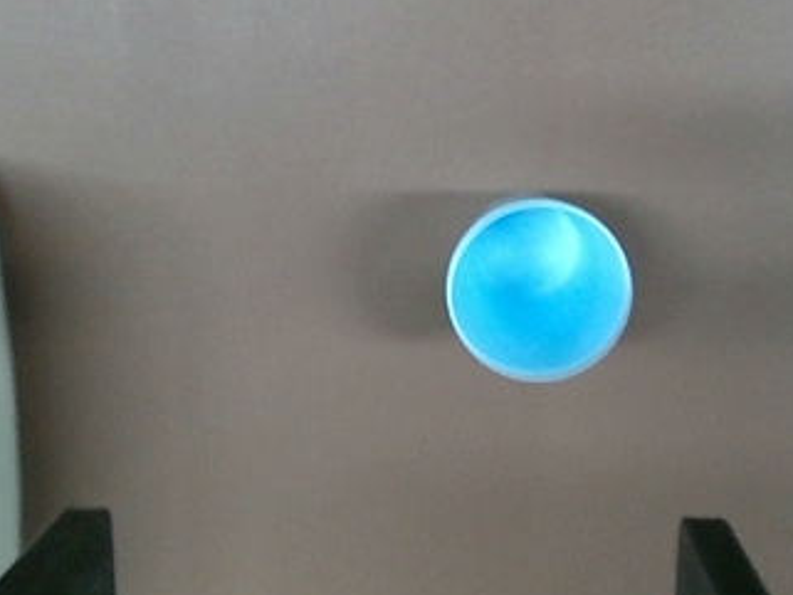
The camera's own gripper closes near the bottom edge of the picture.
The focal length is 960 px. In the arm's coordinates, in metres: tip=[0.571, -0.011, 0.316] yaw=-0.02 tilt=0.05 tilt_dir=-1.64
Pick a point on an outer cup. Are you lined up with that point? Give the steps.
Outer cup: pixel (539, 272)
Spot straight below the gripper: (438, 242)
Gap right in the picture ≈ 0.049 m
Gap up in the picture ≈ -0.016 m
Picture right, in the arm's axes = (cos(yaw), sin(yaw)) = (cos(-0.02), sin(-0.02)) = (1.000, -0.020)
Picture up, in the arm's axes = (-sin(yaw), cos(yaw)) = (0.020, 1.000)
Move = gap right × picture right + gap up × picture up = 0.049 × (1.000, -0.020) + (-0.016) × (0.020, 1.000) = (0.049, -0.017) m
Target = tip + move = (0.571, -0.011) + (0.049, -0.017) = (0.620, -0.028) m
Length of the move = √(0.049² + (-0.017)²) = 0.052 m
Lined up (within 0.02 m)? 0.052 ≥ 0.02, so no
